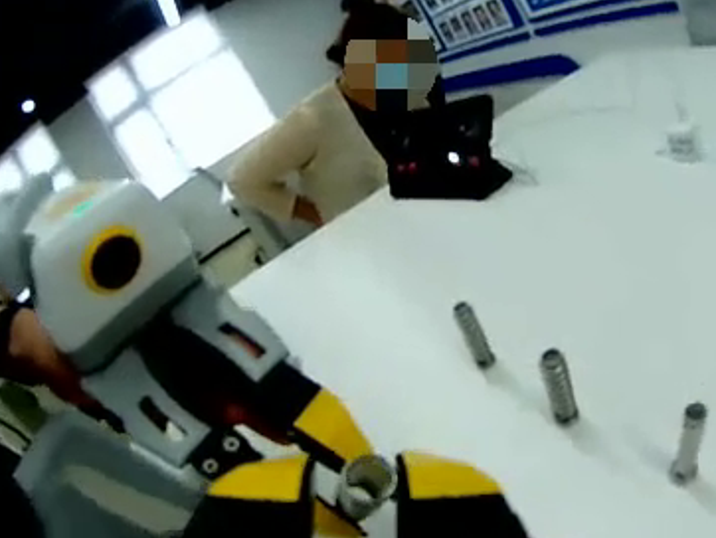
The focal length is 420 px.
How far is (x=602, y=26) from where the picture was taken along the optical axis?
1827 mm

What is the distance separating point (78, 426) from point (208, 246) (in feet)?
14.444

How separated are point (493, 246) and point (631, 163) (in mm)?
212

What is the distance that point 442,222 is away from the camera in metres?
0.544

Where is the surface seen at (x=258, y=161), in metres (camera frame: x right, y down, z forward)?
(-0.237, -0.255, 0.943)

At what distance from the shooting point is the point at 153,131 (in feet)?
12.769

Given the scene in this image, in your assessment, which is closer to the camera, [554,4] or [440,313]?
[440,313]

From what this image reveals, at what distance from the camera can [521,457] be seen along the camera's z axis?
8.53 inches

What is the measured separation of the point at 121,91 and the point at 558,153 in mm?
4557

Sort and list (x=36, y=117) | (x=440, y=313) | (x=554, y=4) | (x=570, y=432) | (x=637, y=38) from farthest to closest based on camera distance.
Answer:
(x=36, y=117) > (x=554, y=4) > (x=637, y=38) > (x=440, y=313) > (x=570, y=432)

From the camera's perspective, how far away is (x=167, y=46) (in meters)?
3.673

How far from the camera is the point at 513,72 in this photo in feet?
9.311

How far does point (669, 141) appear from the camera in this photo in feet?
1.145

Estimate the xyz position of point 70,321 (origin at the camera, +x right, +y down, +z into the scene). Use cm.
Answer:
(-10.8, 2.0, 12.9)

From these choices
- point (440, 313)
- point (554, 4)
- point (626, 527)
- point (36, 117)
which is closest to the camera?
point (626, 527)

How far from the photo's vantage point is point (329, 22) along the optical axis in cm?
411.3

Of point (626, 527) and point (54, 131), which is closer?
point (626, 527)

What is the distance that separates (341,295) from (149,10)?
4.601m

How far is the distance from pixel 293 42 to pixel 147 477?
15.288ft

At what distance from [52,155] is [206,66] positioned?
2010 mm

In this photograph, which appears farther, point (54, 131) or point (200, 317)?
point (54, 131)

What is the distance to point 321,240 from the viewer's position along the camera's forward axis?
0.732 meters

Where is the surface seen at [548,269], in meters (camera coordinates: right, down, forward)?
(0.173, 0.001, 0.349)
